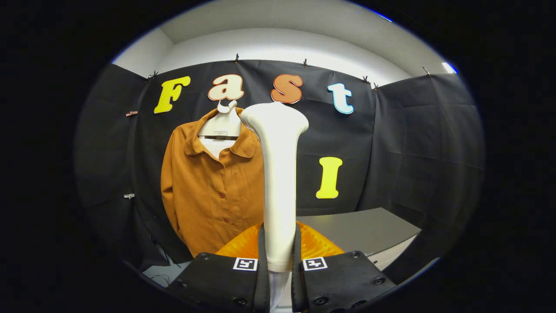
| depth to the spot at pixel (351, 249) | 30.1 centimetres. |
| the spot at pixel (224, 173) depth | 38.3 centimetres. |
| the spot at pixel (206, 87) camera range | 69.4 centimetres. |
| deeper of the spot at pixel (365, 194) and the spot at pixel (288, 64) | The spot at pixel (365, 194). |
